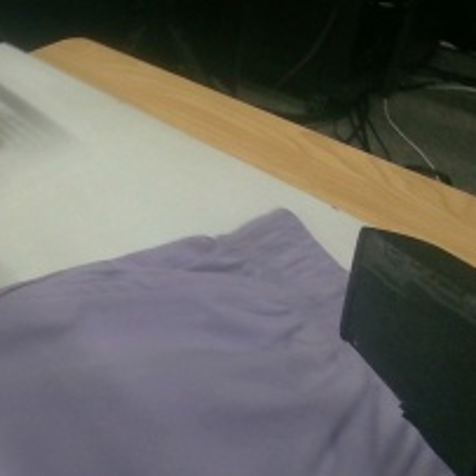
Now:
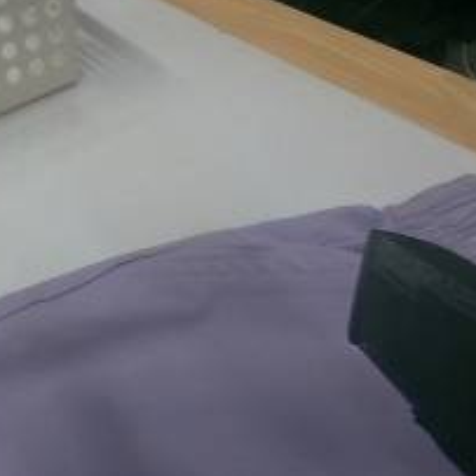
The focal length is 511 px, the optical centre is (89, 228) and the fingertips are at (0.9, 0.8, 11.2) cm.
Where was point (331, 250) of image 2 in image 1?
[175, 271]
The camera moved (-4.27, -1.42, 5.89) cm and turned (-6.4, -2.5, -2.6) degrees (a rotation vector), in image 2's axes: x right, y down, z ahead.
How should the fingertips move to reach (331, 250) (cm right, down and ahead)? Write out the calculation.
Same point in image 1: (175, 271)
Lens distortion: small
Corrected for the turn = (175, 271) rotated by (6.4, 2.5, 2.6) degrees = (197, 218)
Disparity in x = 197 − 331 = -134 px
Pixels from centre = 197 − 89 = 108 px
Depth = (focal length × move right − pixels from centre × move ahead) ÷ disparity = (511 × (-4.27) − 108 × 5.89) ÷ (-134) = (-2181.97 − 636.12) ÷ (-134) = -2818.09 ÷ (-134) = 21.0 cm
Right of the camera = (x − centre x) × depth ÷ focal length = (331 − 89) × 21.0 ÷ 511 = 9.9 cm
Down from the camera = (y − centre y) × depth ÷ focal length = (250 − 228) × 21.0 ÷ 511 = 0.9 cm
Offset = (right, down, depth) − fingertips = (9.9, 0.9, 21.0) − (0.9, 0.8, 11.2) = (9.0, 0.1, 9.8) cm
Is that point where the fingertips would close? no
